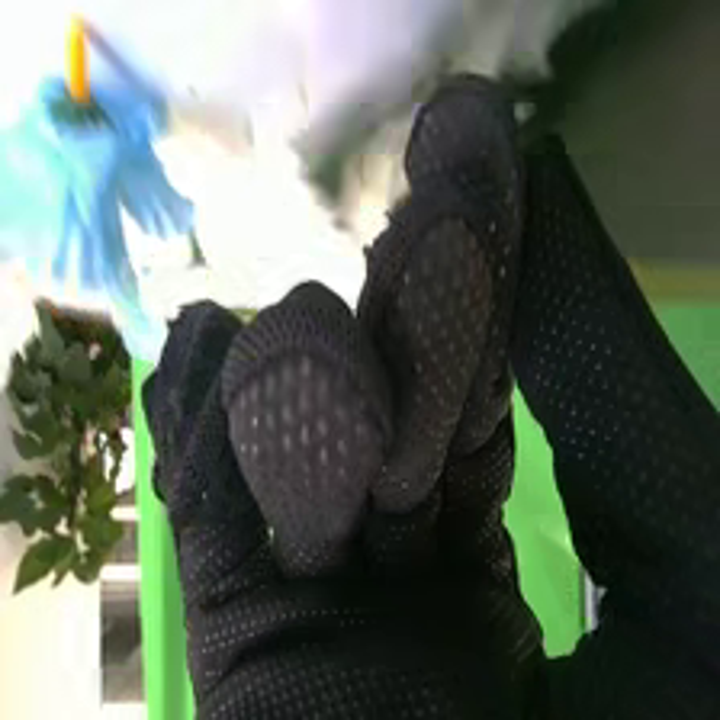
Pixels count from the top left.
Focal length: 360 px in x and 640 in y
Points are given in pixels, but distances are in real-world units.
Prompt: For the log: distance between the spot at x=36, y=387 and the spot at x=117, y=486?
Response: 0.64 m

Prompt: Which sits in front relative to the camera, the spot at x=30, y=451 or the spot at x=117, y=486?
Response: The spot at x=30, y=451

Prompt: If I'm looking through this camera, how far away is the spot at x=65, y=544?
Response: 2.46 m

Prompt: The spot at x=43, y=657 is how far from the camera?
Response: 2.65 m

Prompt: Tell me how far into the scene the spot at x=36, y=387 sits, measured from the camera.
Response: 2.29 m

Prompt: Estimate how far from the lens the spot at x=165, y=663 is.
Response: 1.25 m

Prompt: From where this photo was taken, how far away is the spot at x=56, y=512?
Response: 2.43 m

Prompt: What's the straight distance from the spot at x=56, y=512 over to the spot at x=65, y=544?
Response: 0.14 m

